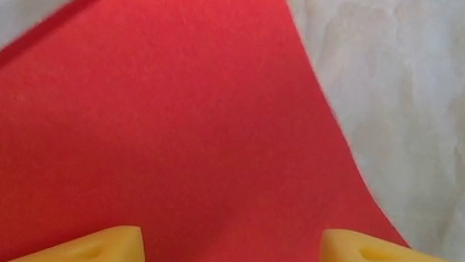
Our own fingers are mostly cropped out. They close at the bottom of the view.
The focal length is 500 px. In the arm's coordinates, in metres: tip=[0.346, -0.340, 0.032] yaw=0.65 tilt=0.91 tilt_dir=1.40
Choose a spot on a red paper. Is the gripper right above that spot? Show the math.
Red paper: at (164, 107)
Spot straight below the gripper: (174, 236)
Gap right in the image ~ -0.004 m
Gap up in the image ~ 0.027 m
Image right, in the arm's axes = (cos(yaw), sin(yaw)) = (cos(0.65), sin(0.65)) = (0.796, 0.605)
Image up, in the arm's axes = (-sin(yaw), cos(yaw)) = (-0.605, 0.796)
Move = gap right * image right + gap up * image up = -0.004 * (0.796, 0.605) + 0.027 * (-0.605, 0.796) = (-0.020, 0.019) m
Target = tip + move = (0.346, -0.340) + (-0.020, 0.019) = (0.326, -0.321) m
Distance to move = sqrt((-0.020)**2 + 0.019**2) = 0.028 m
Lined up (within 0.02 m)? 0.028 >= 0.02, so no
